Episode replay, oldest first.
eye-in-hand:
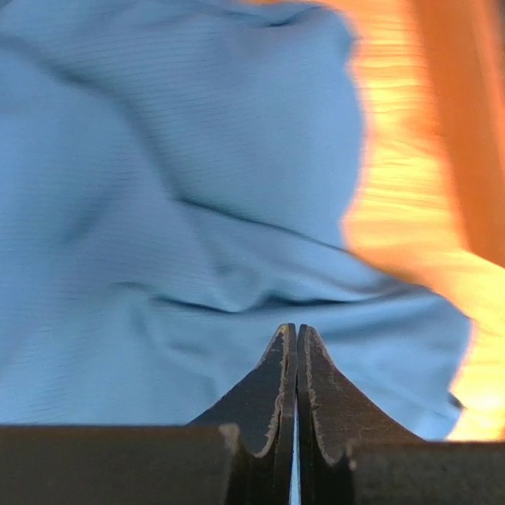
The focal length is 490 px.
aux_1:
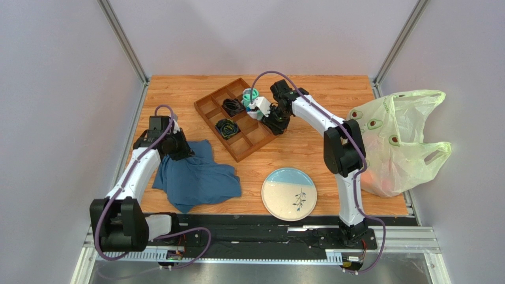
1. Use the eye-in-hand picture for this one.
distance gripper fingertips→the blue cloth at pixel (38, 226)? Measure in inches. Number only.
3.7
